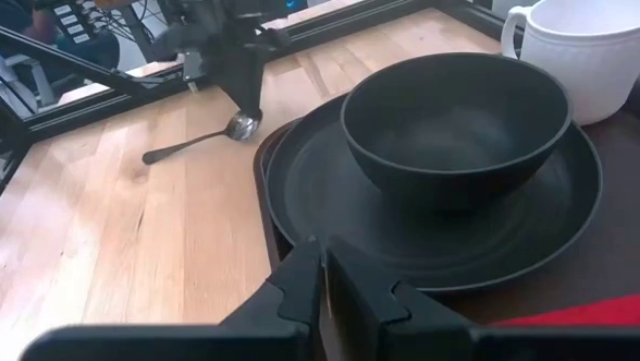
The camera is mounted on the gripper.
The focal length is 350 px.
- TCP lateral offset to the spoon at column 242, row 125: 3.1 inches left.
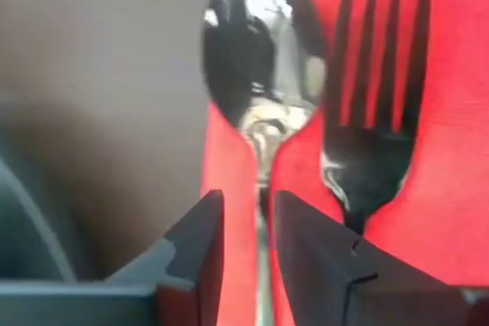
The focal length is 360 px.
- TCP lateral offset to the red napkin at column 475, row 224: 2.4 inches right.
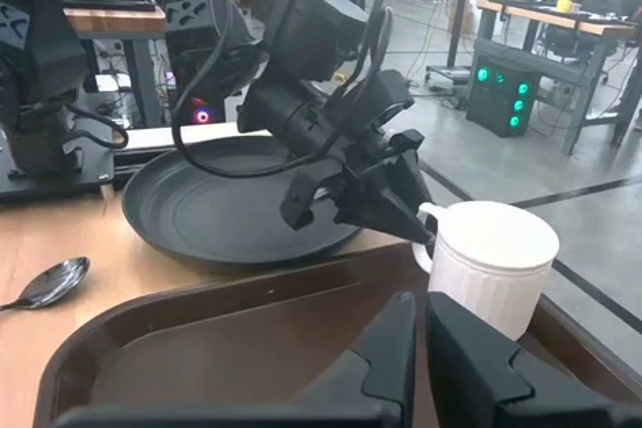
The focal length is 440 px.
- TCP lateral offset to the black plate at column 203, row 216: 7.9 inches left.
